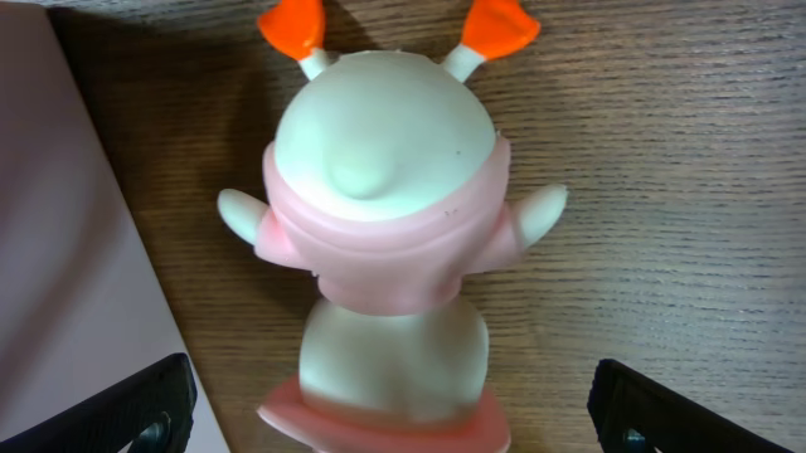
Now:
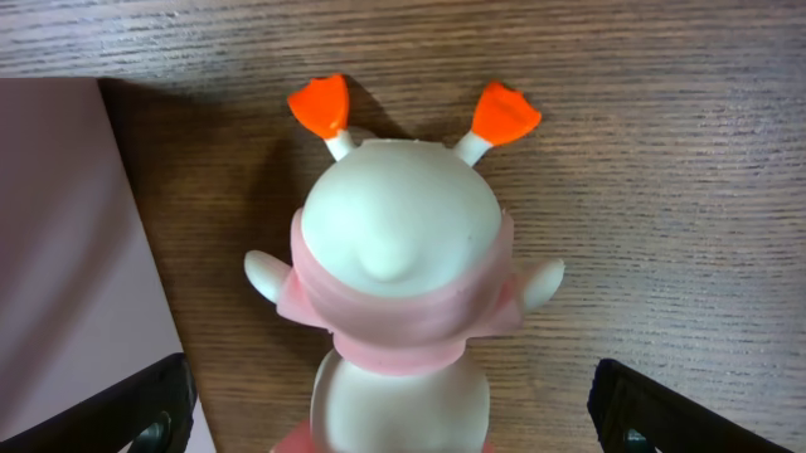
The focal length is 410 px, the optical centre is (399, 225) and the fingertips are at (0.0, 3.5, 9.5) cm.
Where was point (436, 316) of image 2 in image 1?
[423, 242]
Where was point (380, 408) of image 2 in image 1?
[372, 352]
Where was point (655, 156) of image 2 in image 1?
[667, 71]
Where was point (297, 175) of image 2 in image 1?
[275, 111]
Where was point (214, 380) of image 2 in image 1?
[205, 338]
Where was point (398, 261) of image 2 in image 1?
[375, 174]
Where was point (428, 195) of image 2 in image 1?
[410, 103]
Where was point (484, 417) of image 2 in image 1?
[482, 362]
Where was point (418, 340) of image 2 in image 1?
[406, 272]
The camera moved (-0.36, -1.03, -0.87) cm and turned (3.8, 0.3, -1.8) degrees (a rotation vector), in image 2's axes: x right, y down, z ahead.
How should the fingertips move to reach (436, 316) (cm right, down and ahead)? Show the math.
In image 1: (423, 242)
Lens distortion: small
Without the rotation = (423, 242) rotated by (-3.8, -0.3, 1.8) degrees = (420, 270)
Parallax in y = 270 - 316 = -46 px
Pixels from centre = 270 - 225 = 45 px
Depth = (focal length * move down - pixels from centre * move ahead) / parallax = (410 * (-1.03) - 45 * (-0.87)) / (-46) = (-422.3 - (-39.15)) / (-46) = -383.15 / (-46) = 8.3 cm
Right of the camera = (x - centre x) * depth / focal length = (436 - 399) * 8.3 / 410 = 0.7 cm
Down from the camera = (y - centre y) * depth / focal length = (316 - 225) * 8.3 / 410 = 1.8 cm
Offset = (right, down, depth) - fingertips = (0.7, 1.8, 8.3) - (0.0, 3.5, 9.5) = (0.7, -1.7, -1.2) cm
If I closed now, would that point be between the fingertips? no
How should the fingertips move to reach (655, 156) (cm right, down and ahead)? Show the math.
In image 1: (667, 71)
Lens distortion: small
Without the rotation = (667, 71) rotated by (-3.8, -0.3, 1.8) degrees = (662, 110)
Parallax in y = 110 - 156 = -46 px
Pixels from centre = 110 - 225 = -115 px
Depth = (focal length * move down - pixels from centre * move ahead) / parallax = (410 * (-1.03) - (-115) * (-0.87)) / (-46) = (-422.3 - 100.05) / (-46) = -522.35 / (-46) = 11.4 cm
Right of the camera = (x - centre x) * depth / focal length = (655 - 399) * 11.4 / 410 = 7.1 cm
Down from the camera = (y - centre y) * depth / focal length = (156 - 225) * 11.4 / 410 = -1.9 cm
Offset = (right, down, depth) - fingertips = (7.1, -1.9, 11.4) - (0.0, 3.5, 9.5) = (7.1, -5.4, 1.9) cm
If I closed now, would that point be between the fingertips? no
